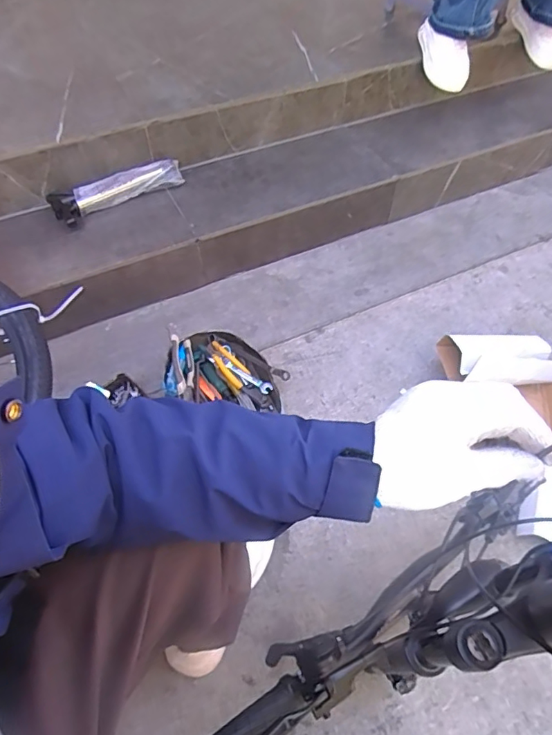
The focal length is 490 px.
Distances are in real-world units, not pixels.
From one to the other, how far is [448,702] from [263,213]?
109.4 centimetres

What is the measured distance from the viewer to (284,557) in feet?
3.029

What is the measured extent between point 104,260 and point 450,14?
107.3 cm

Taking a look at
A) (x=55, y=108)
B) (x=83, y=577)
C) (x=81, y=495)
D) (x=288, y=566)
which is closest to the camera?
(x=81, y=495)

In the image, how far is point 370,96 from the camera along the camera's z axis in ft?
4.658

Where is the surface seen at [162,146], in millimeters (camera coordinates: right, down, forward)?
(-301, -587, 1307)

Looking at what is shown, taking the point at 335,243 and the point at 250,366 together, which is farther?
the point at 335,243

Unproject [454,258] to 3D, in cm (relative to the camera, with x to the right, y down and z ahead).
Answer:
(48.5, -29.9, 134.5)

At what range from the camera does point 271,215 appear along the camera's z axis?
49.71 inches

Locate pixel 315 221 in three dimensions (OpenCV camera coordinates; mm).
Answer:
(104, -389, 1314)

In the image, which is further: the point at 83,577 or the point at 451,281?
the point at 451,281

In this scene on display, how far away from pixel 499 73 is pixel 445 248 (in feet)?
2.045

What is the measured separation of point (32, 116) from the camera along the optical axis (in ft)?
4.063

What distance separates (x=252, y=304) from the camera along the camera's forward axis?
128.3cm

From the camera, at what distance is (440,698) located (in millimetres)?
801

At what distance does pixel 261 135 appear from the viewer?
1383 millimetres

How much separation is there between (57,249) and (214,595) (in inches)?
39.49

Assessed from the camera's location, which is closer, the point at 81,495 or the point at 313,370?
the point at 81,495

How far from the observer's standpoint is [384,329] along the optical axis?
122.4 cm

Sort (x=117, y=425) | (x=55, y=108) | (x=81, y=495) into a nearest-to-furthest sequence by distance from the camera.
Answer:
(x=81, y=495) → (x=117, y=425) → (x=55, y=108)

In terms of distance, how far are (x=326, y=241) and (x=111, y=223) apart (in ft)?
1.912

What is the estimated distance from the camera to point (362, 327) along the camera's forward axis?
122.4 cm

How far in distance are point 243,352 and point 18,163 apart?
0.729 m
